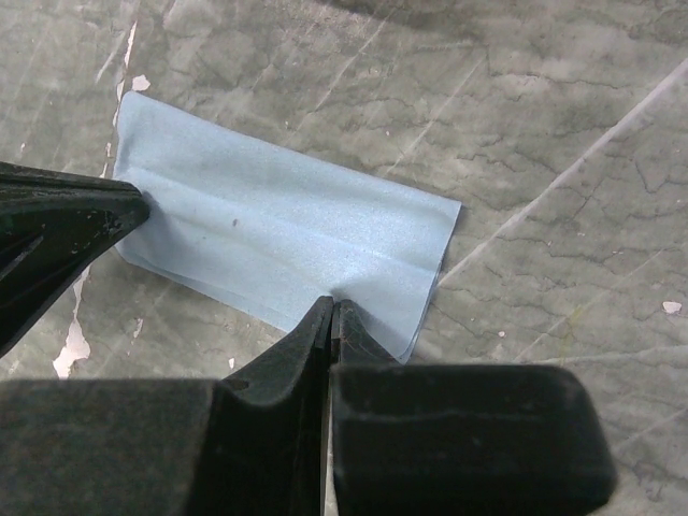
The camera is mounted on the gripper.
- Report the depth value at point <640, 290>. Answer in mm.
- 124mm
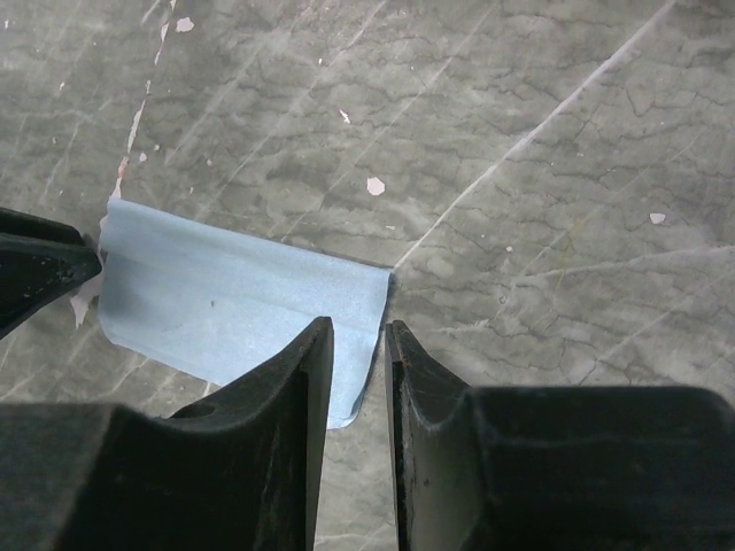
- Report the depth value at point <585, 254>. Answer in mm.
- 155mm
